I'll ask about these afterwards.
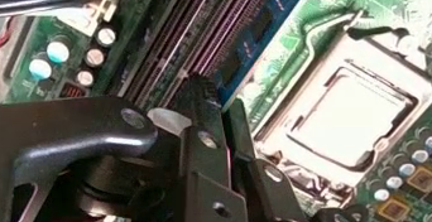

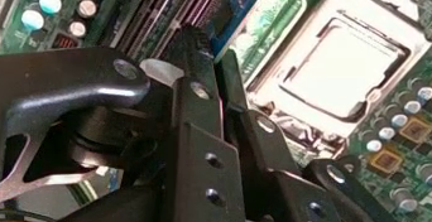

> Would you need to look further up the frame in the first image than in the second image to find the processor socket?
no
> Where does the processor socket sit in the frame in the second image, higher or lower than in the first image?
higher
